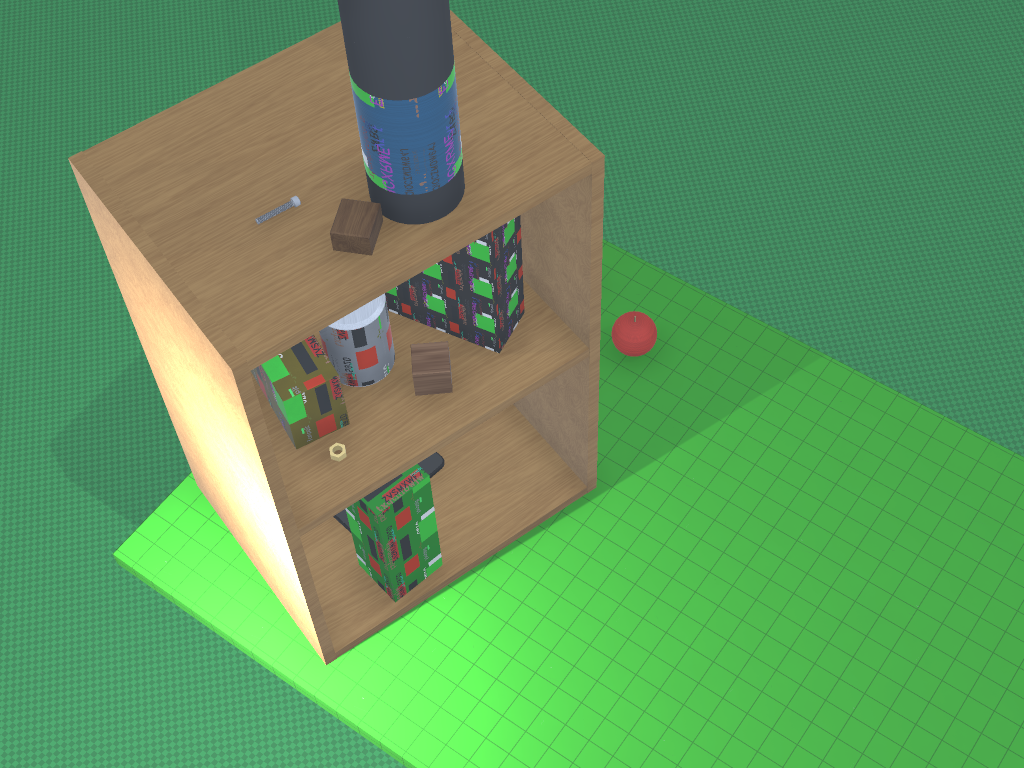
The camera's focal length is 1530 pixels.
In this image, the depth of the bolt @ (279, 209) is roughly 1.38 meters.
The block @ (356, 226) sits 1.34 meters from the camera.
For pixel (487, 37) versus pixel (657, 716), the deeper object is pixel (487, 37).
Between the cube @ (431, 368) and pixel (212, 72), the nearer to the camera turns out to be the cube @ (431, 368).
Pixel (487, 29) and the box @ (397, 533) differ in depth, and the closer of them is the box @ (397, 533).
